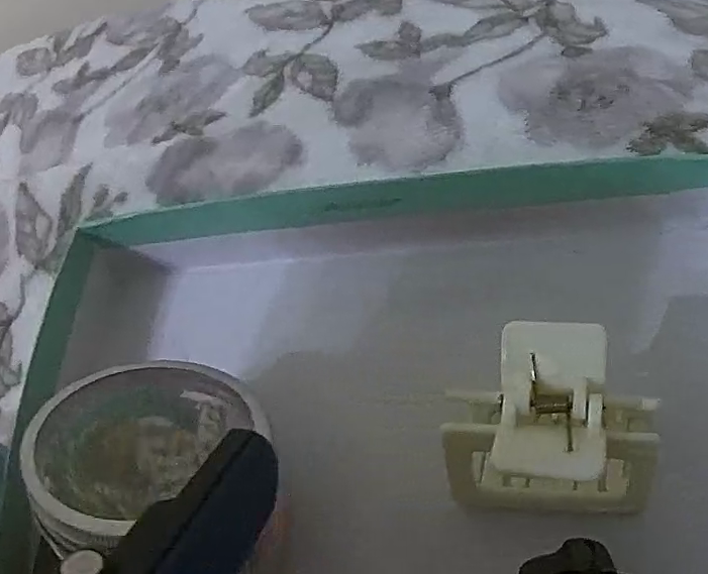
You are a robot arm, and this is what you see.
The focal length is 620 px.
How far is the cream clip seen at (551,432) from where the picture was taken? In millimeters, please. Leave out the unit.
121
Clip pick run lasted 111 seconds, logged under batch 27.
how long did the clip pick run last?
It lasted 111 seconds.
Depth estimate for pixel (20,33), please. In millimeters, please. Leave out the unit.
430
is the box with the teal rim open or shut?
It's open at the top.
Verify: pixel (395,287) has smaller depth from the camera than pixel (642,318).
no
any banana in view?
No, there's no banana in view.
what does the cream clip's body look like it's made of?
It looks like plastic.
